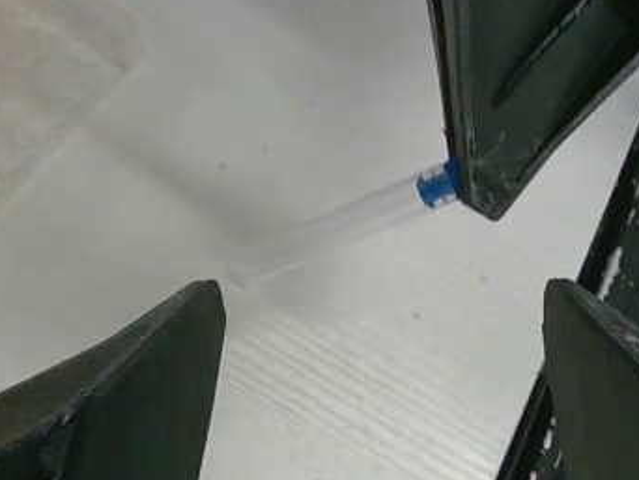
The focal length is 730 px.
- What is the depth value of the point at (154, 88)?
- Around 12.7 in.
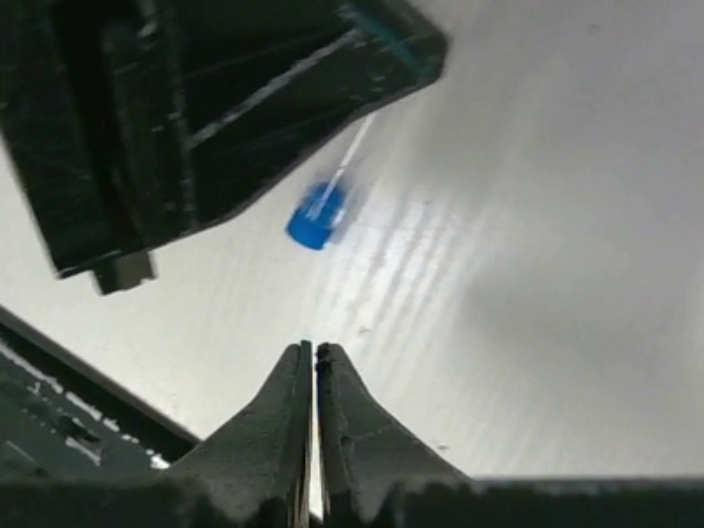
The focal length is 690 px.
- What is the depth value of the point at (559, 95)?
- Around 6.7 in.
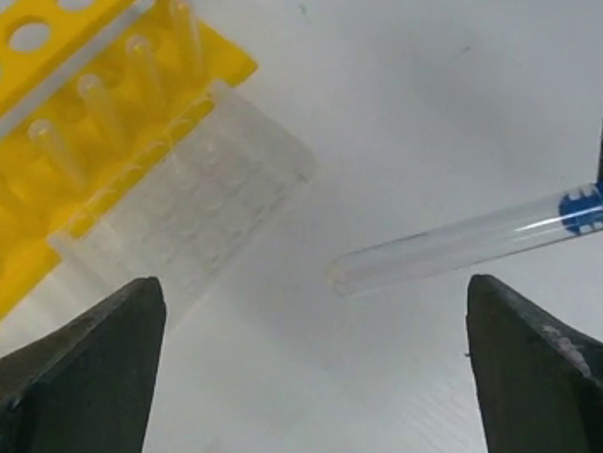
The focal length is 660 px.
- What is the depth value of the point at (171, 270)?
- Around 14.9 in.
